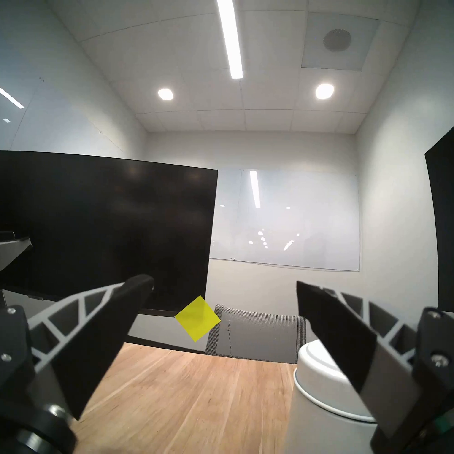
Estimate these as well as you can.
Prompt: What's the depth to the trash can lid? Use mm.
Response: 178

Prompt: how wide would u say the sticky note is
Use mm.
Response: 77

